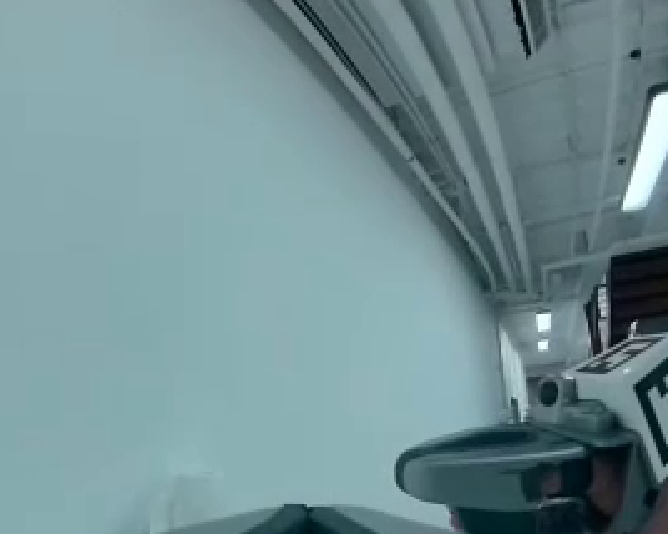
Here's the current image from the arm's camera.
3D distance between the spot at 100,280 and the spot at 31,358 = 6.0in.
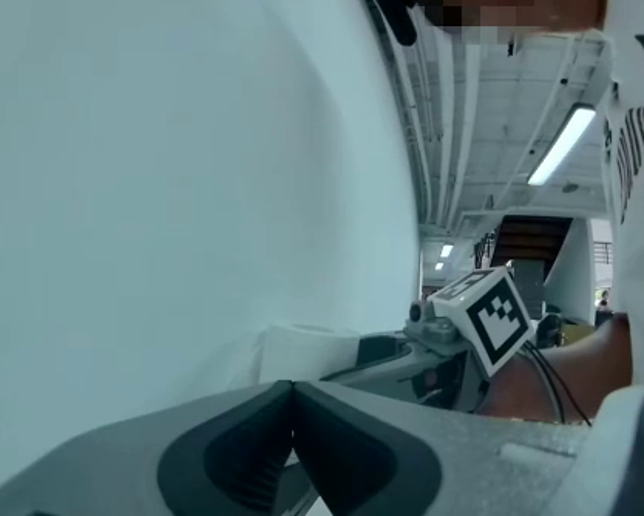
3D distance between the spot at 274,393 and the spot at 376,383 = 3.9in.
